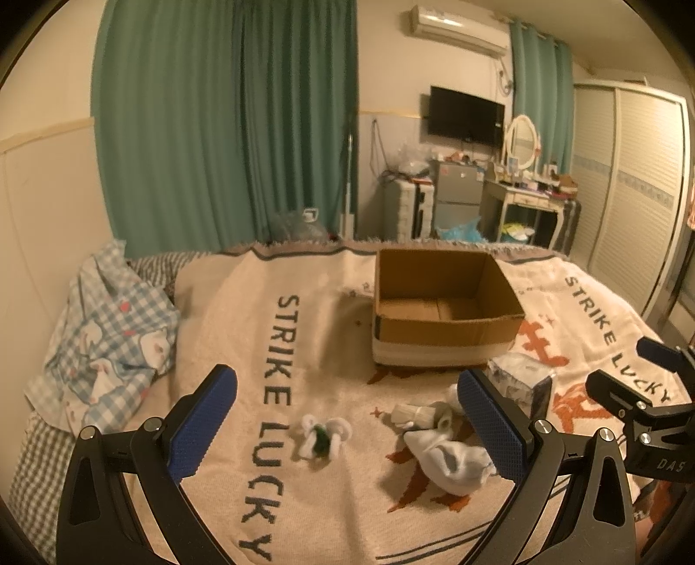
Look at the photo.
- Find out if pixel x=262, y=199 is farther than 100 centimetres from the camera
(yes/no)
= yes
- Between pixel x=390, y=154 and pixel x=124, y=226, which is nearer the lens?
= pixel x=124, y=226
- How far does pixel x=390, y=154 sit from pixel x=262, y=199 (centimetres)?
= 113
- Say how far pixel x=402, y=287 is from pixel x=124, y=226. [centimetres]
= 94
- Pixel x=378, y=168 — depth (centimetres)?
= 202
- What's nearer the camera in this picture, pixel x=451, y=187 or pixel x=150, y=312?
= pixel x=150, y=312
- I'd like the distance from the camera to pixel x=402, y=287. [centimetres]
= 51
